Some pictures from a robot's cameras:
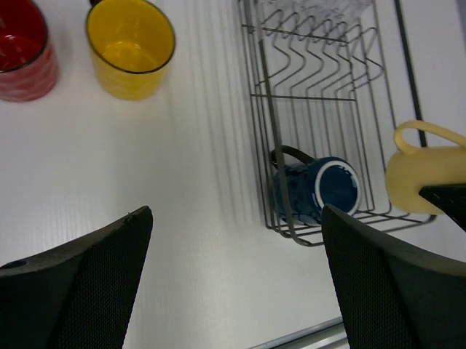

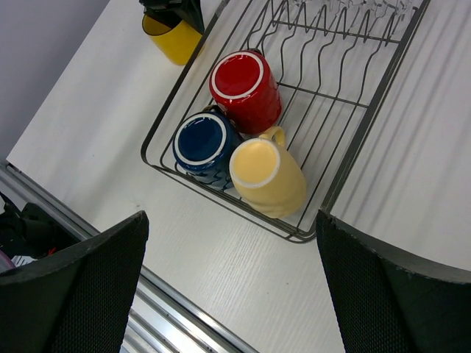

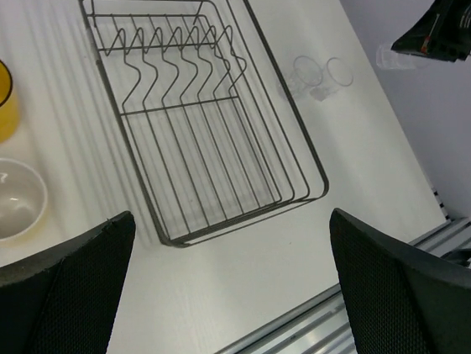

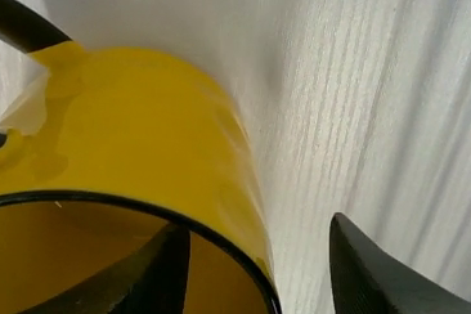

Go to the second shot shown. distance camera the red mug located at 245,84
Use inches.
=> Roughly 14.1 inches.
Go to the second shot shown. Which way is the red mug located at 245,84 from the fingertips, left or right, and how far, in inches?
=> I'd say 0.7 inches to the right.
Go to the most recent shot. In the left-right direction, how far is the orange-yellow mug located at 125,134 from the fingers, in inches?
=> Estimate: 1.1 inches to the left.
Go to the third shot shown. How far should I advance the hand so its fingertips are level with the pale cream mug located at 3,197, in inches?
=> 5.7 inches forward.
